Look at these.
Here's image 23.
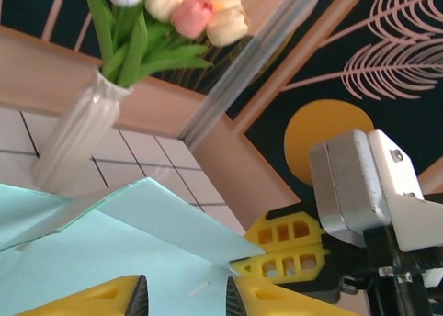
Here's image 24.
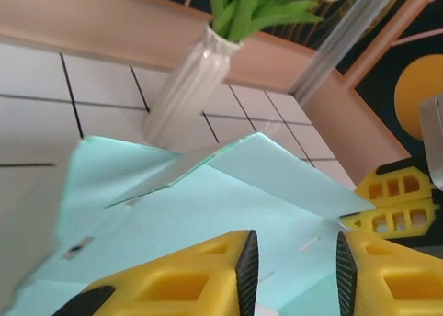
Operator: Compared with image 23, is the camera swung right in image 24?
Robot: No
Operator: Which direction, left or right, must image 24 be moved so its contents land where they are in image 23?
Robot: Left
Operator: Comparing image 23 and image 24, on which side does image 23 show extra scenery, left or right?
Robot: Right
